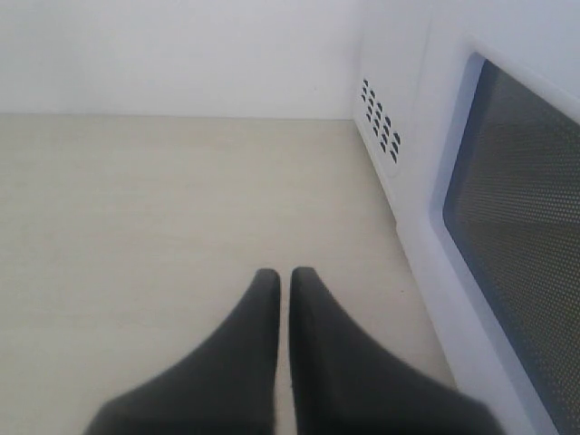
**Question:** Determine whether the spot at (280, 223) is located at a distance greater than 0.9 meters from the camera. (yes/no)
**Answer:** no

